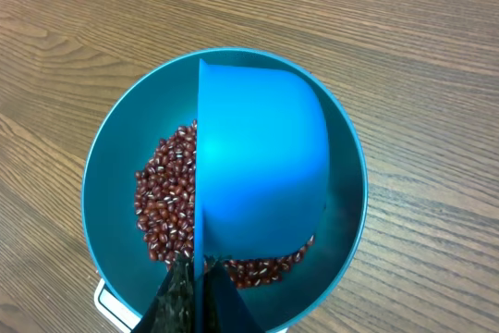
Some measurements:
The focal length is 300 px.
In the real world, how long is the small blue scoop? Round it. 7 centimeters
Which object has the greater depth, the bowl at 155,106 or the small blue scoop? the bowl
